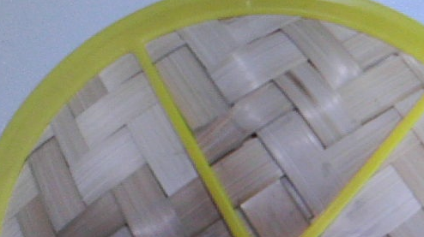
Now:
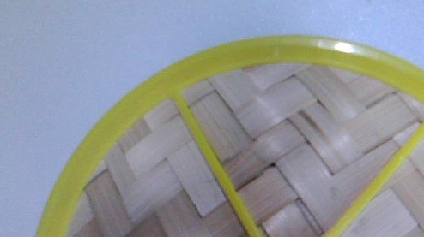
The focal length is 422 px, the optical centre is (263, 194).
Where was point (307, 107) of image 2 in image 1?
[296, 67]
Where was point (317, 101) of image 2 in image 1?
[307, 60]
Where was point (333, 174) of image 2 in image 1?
[325, 147]
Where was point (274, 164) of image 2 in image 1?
[255, 135]
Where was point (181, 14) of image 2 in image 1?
out of view
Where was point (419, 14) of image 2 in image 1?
out of view
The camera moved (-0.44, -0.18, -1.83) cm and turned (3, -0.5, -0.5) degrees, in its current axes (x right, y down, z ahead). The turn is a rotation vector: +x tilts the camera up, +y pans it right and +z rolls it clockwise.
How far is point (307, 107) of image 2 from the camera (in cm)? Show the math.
Match in image 1: (296, 67)
Lens distortion: small
Corrected for the turn = (296, 67) rotated by (-3, 0.5, 0.5) degrees = (300, 91)
Shift in y = 91 - 107 = -16 px
Pixels from centre = 91 - 194 = -103 px
Depth = (focal length * move down - pixels from centre * move ahead) / shift = (422 * (-0.18) - (-103) * (-1.83)) / (-16) = (-75.96 - 188.49) / (-16) = -264.45 / (-16) = 16.5 cm
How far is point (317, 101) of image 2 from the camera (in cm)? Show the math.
Match in image 1: (307, 60)
Lens distortion: small
Corrected for the turn = (307, 60) rotated by (-3, 0.5, 0.5) degrees = (311, 84)
Shift in y = 84 - 101 = -17 px
Pixels from centre = 84 - 194 = -110 px
Depth = (focal length * move down - pixels from centre * move ahead) / shift = (422 * (-0.18) - (-110) * (-1.83)) / (-17) = (-75.96 - 201.3) / (-17) = -277.26 / (-17) = 16.3 cm
